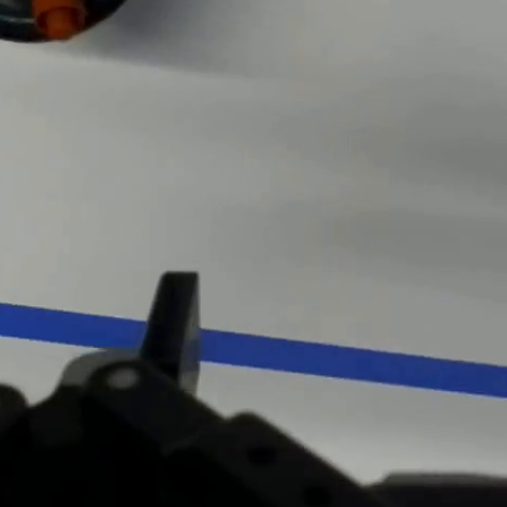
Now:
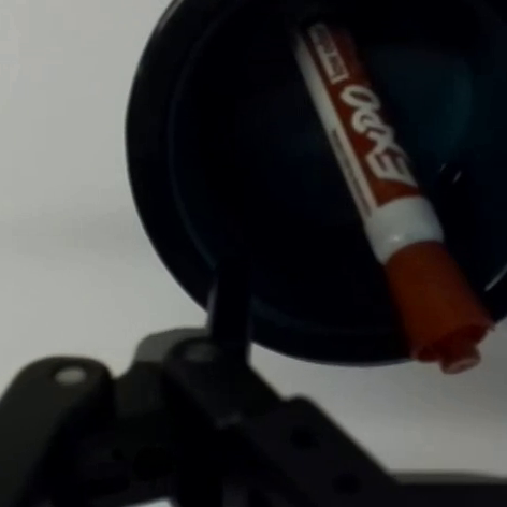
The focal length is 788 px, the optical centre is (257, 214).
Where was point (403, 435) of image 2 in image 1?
[115, 145]
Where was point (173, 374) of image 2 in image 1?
on the gripper
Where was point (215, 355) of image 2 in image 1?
on the gripper
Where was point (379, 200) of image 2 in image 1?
out of view
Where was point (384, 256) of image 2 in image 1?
out of view
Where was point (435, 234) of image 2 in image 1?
out of view
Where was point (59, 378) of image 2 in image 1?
on the gripper
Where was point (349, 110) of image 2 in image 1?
out of view
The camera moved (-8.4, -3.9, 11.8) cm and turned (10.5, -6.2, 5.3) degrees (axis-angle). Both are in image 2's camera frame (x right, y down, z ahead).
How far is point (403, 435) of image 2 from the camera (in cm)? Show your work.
Match in image 1: (115, 145)
Lens distortion: small
With the camera's turn undone = (115, 145) rotated by (-10.5, 6.2, -5.3) degrees = (203, 299)
Shift in x = 203 - 403 = -200 px
Pixels from centre = 203 - 257 = -54 px
Depth = (focal length · move right - pixels from centre · move ahead) / shift = (788 · (-8.4) - (-54) · 11.8) / (-200) = (-6619.2 - (-637.2)) / (-200) = -5982 / (-200) = 29.9 cm
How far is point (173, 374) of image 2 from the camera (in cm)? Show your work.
Match in image 1: it moves with the camera, so can't triangulate
Depth ≈ 11.7 cm
